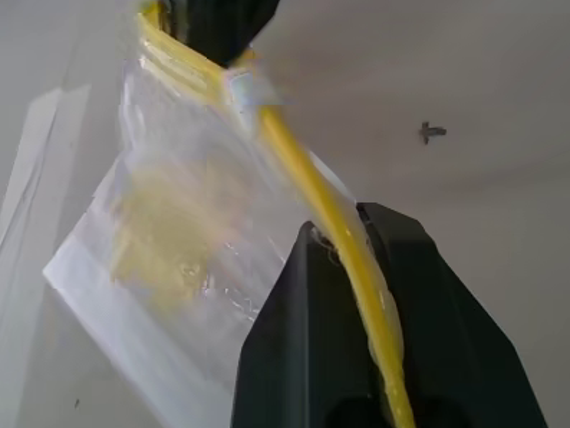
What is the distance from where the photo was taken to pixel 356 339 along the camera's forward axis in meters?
0.07

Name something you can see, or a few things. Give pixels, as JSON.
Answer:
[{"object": "strip", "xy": [320, 206]}]

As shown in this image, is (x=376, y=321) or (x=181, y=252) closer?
(x=376, y=321)

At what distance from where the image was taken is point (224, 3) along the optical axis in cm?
13.5

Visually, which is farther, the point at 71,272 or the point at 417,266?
the point at 71,272

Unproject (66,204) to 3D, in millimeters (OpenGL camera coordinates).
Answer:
(-102, 4, -269)

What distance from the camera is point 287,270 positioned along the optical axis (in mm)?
76

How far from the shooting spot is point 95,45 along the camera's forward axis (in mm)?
313

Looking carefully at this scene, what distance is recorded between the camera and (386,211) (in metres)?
0.08

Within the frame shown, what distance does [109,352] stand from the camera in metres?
0.21

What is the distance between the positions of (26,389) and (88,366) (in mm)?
40

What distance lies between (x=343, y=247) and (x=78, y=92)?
270 millimetres

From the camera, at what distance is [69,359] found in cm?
22.5

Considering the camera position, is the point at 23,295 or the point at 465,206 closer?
the point at 465,206

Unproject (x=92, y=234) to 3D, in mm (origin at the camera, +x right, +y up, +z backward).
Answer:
(-82, -9, -245)

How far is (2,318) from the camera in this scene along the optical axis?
0.877 ft

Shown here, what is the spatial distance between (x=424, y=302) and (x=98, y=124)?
244 millimetres

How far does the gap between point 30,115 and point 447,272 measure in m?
0.31
